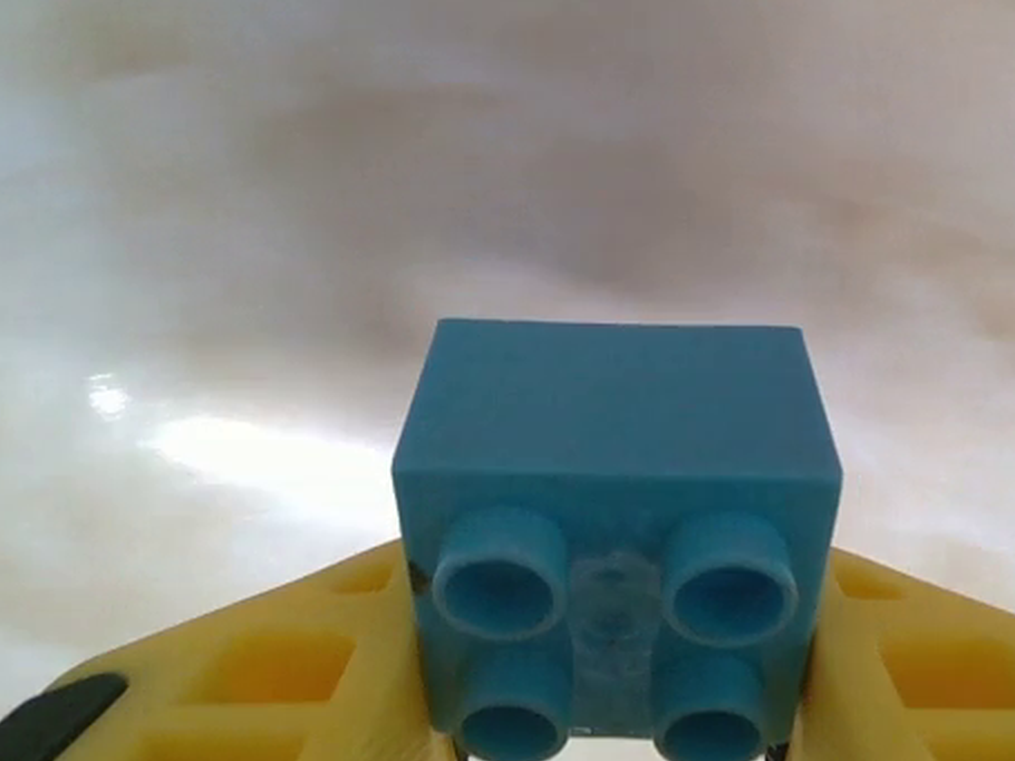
The blue brick width, in mm? A rough figure will do. about 33 millimetres
